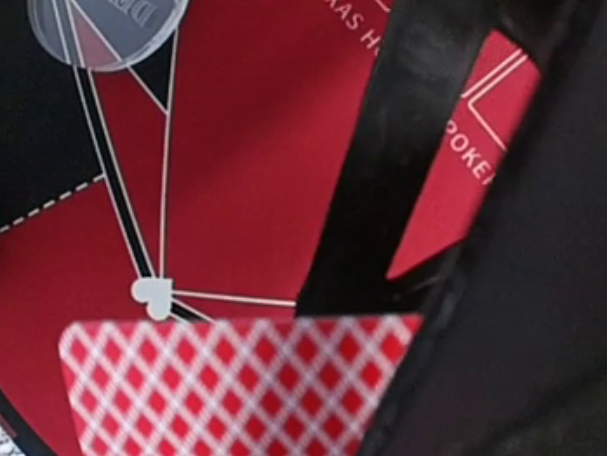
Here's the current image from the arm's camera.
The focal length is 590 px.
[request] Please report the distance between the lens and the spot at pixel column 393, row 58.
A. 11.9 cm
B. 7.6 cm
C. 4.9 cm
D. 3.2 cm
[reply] B. 7.6 cm
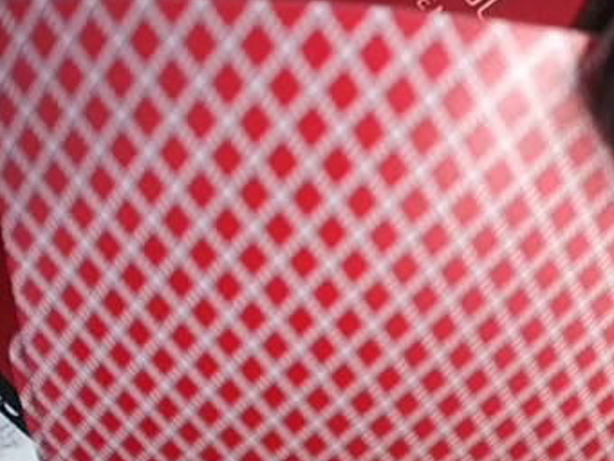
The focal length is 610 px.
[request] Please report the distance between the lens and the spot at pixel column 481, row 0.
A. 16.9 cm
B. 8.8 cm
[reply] A. 16.9 cm
